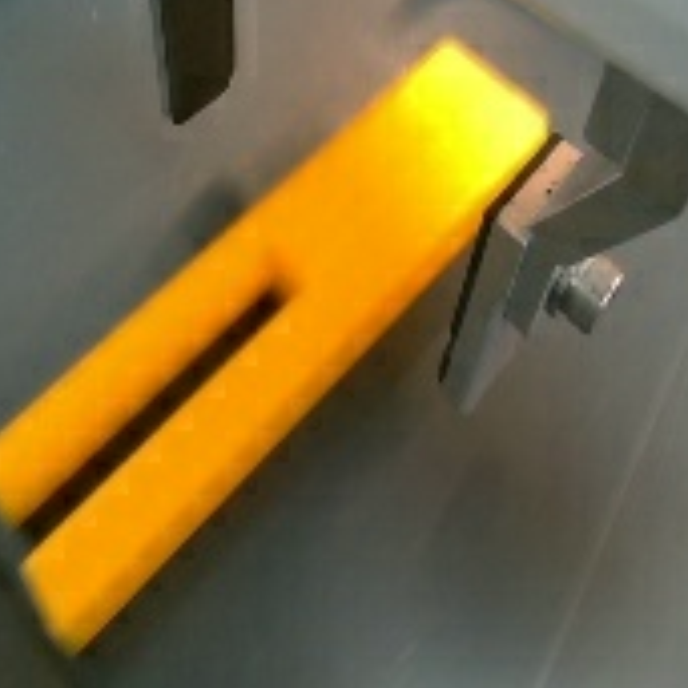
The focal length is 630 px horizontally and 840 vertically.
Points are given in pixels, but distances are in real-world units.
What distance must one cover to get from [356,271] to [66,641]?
8.6 cm

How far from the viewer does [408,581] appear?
5.32 inches

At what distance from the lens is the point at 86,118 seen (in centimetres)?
19.0

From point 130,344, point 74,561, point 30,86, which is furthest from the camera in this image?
point 30,86

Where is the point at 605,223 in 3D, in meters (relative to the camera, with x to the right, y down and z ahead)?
(0.039, -0.014, 0.098)

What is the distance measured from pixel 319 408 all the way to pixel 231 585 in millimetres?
37

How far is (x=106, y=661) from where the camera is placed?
124 mm

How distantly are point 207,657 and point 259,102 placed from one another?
125 mm

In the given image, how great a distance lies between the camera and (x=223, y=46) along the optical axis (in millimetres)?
148

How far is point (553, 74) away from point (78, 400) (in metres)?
0.161

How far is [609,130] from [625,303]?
7.9 centimetres

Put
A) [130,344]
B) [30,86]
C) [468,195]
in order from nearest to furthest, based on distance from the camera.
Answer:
1. [130,344]
2. [468,195]
3. [30,86]

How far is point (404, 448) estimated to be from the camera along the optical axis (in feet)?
0.486

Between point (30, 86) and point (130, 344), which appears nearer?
point (130, 344)

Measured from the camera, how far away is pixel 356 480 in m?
0.144

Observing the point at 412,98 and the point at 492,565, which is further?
the point at 412,98

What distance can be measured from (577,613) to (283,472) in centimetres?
6.5

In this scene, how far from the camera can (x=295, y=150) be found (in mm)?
187

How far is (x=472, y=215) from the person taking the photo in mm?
161

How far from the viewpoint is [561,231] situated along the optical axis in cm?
10.2

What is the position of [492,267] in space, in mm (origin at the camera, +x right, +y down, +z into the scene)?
(25, -10, 110)

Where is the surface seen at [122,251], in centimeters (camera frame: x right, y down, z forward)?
(-6.1, -1.9, 16.8)

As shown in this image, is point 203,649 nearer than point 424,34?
Yes
